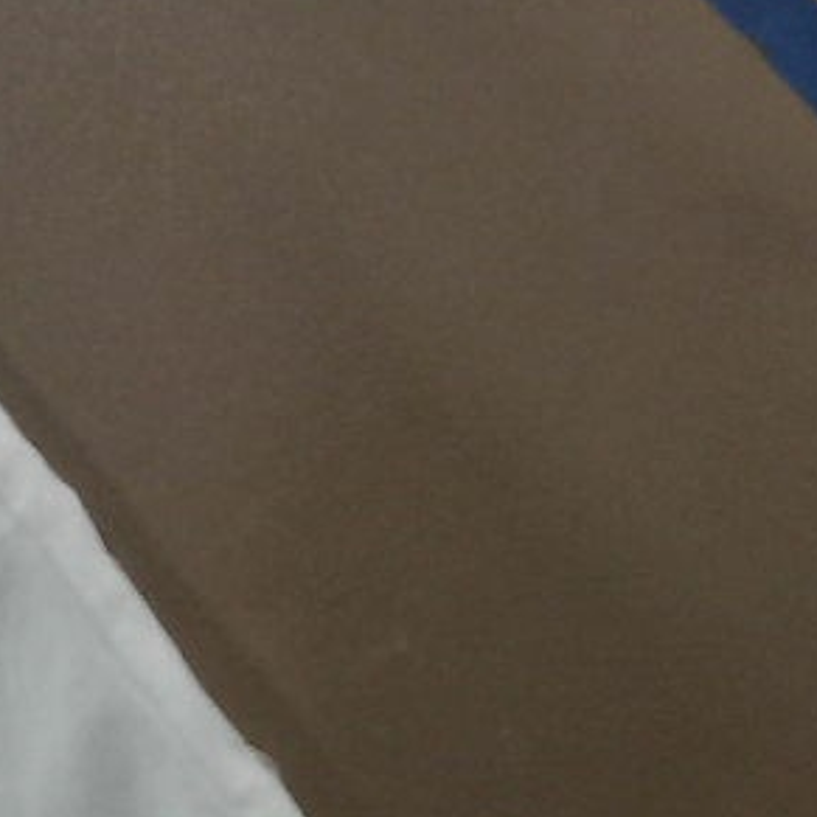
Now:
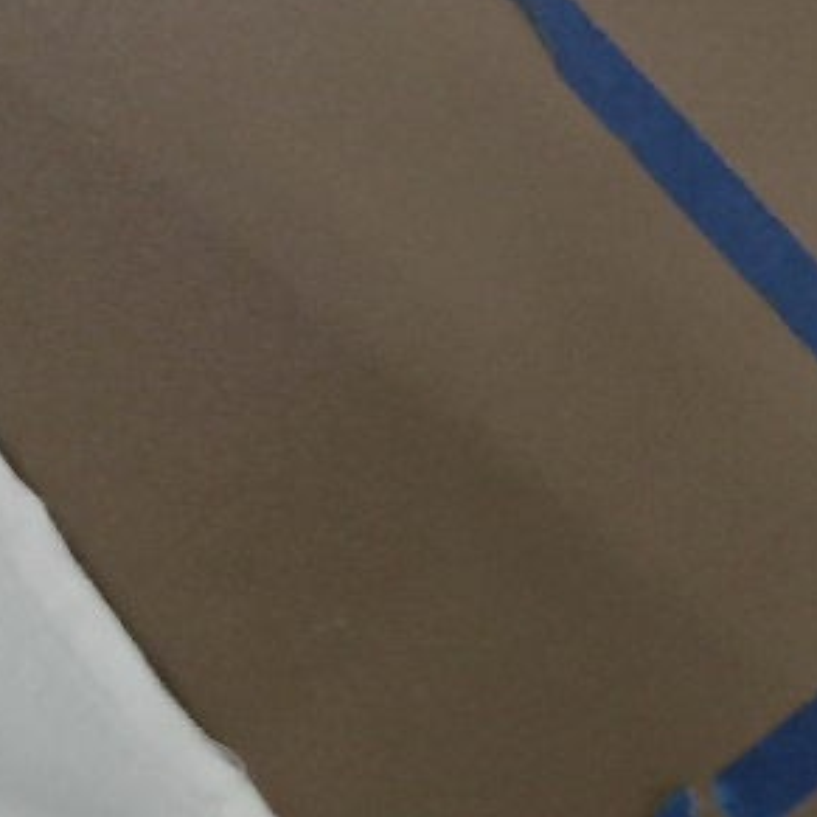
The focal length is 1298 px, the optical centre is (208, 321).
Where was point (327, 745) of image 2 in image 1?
[391, 804]
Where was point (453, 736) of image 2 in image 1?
[553, 792]
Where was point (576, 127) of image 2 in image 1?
[694, 26]
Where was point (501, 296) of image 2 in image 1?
[604, 234]
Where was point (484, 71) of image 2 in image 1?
out of view
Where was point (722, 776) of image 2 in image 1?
out of view
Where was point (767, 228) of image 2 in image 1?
out of view
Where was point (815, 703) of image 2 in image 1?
out of view
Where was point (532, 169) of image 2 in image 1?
[639, 78]
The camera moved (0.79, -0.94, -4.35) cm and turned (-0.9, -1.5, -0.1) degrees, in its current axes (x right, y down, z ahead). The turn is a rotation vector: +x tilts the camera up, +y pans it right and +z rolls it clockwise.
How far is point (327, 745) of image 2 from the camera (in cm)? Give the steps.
Match in image 1: (391, 804)
Lens distortion: small
Without the rotation = (391, 804) rotated by (0.9, 1.5, 0.1) degrees = (424, 783)
Parallax in x = 424 − 327 = 97 px
Pixels from centre = 424 − 208 = 216 px
Depth = (focal length × move right − pixels from centre × move ahead) / parallax = (1298 × 0.79 − 216 × (-4.35)) / 97 = (1025.42 − (-939.6)) / 97 = 1965.02 / 97 = 20.3 cm
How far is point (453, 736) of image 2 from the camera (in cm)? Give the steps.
Match in image 1: (553, 792)
Lens distortion: small
Without the rotation = (553, 792) rotated by (0.9, 1.5, 0.1) degrees = (587, 773)
Parallax in x = 587 − 453 = 134 px
Pixels from centre = 587 − 208 = 379 px
Depth = (focal length × move right − pixels from centre × move ahead) / parallax = (1298 × 0.79 − 379 × (-4.35)) / 134 = (1025.42 − (-1648.65)) / 134 = 2674.07 / 134 = 20.0 cm
